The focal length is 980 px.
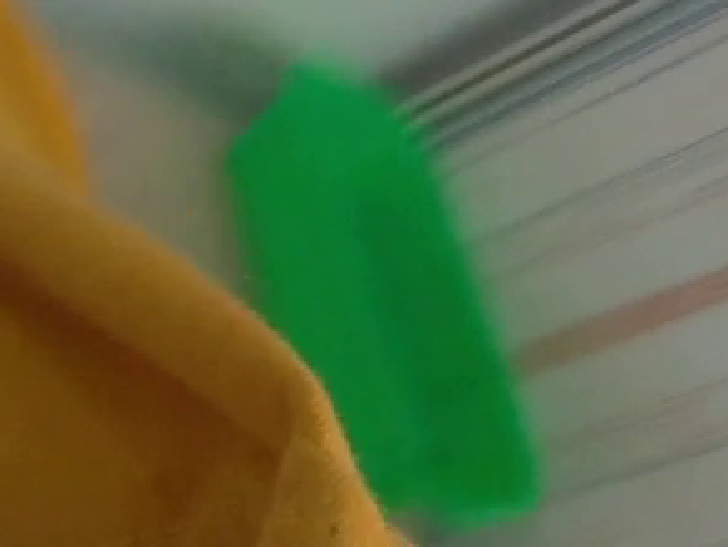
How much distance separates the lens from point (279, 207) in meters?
0.722

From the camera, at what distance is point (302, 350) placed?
699 mm

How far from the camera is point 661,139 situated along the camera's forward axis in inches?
33.75

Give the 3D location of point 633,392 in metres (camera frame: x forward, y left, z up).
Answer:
(0.832, -0.224, -0.100)

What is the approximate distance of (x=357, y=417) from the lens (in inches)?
25.96

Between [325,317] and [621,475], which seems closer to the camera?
[325,317]

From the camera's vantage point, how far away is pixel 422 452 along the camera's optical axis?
87.5 cm

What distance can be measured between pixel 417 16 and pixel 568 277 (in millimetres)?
271

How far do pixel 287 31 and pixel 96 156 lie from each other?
0.913ft

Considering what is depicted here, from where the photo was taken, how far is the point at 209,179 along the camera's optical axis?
0.765 meters

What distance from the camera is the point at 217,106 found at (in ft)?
2.724

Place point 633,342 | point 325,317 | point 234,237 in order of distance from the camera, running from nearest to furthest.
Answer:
point 325,317 < point 234,237 < point 633,342

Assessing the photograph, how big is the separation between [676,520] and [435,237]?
31.8 centimetres

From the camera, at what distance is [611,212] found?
866 mm

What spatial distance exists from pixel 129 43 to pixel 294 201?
0.729ft

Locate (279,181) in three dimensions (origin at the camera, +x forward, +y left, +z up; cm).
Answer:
(72.3, 6.3, 6.7)

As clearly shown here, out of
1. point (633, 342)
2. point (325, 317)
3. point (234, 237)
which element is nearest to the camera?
point (325, 317)

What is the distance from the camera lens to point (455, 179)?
93.7 centimetres

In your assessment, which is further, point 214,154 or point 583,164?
point 583,164

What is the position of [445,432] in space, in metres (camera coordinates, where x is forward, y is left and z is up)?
(0.872, -0.071, -0.141)

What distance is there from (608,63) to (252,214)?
14.27 inches

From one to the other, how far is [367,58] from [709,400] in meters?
0.433
